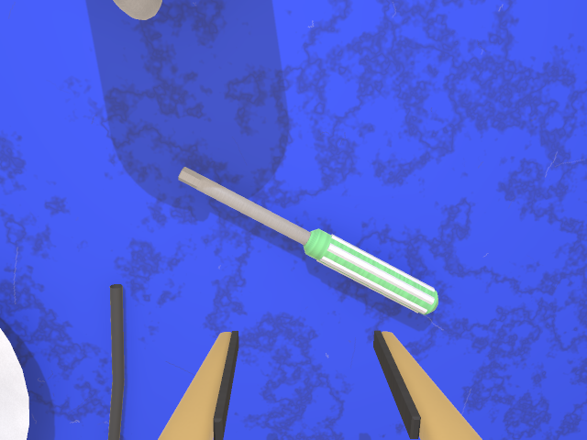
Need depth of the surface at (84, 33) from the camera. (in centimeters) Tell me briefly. Maybe 19.7 cm.
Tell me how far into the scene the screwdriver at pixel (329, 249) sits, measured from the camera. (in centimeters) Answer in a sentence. The screwdriver at pixel (329, 249) sits about 21.1 cm away.
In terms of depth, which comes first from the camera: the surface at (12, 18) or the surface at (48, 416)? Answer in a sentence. The nearer one is the surface at (12, 18).
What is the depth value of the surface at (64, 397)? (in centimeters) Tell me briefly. 23.6 cm.
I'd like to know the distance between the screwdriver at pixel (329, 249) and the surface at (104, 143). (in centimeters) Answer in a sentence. I get 12.3 cm.
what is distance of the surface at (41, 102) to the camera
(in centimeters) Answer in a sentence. I'd say 20.3 cm.
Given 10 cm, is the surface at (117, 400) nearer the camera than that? Nope
